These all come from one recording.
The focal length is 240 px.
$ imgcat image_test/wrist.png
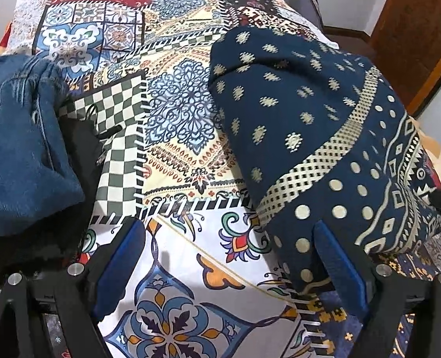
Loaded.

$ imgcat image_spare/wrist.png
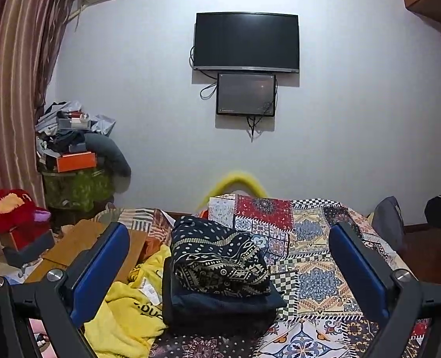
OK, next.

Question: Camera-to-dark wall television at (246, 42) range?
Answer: 140.6 cm

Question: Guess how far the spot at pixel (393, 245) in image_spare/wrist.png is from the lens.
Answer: 137.3 cm

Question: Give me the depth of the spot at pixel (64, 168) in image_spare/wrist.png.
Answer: 130.0 cm

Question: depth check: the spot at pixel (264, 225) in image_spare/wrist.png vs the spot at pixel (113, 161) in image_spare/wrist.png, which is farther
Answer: The spot at pixel (113, 161) in image_spare/wrist.png

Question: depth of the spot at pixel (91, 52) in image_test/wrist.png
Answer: 34.8 cm

